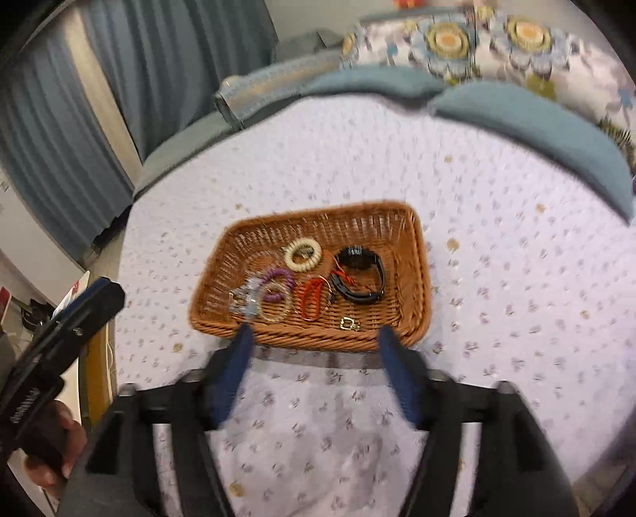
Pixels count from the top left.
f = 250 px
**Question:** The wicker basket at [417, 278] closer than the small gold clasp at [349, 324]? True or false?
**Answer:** True

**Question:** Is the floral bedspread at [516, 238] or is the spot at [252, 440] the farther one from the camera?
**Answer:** The floral bedspread at [516, 238]

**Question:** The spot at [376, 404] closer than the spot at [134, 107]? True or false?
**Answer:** True

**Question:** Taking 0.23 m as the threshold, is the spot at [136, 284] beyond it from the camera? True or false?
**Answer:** True

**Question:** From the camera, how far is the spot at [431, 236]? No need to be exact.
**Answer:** Around 0.33 m

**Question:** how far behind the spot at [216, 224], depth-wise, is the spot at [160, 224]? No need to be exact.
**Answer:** Around 0.09 m

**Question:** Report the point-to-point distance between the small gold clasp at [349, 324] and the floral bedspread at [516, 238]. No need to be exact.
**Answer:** Around 0.30 m

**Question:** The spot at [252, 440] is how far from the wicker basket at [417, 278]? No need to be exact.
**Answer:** Around 0.25 m

